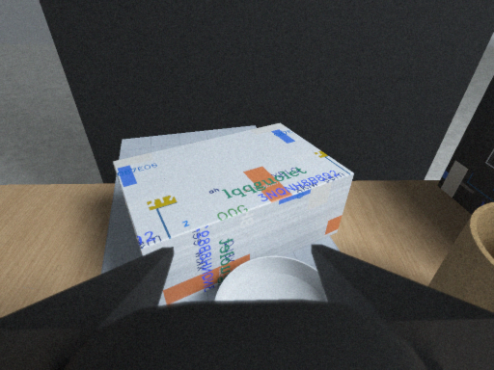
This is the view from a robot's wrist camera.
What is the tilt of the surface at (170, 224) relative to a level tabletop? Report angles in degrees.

About 0 deg

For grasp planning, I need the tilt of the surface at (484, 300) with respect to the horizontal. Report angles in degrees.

About 89 deg

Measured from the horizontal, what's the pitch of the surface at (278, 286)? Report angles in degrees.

About 0 deg

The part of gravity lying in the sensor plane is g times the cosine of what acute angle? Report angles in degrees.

About 37 deg

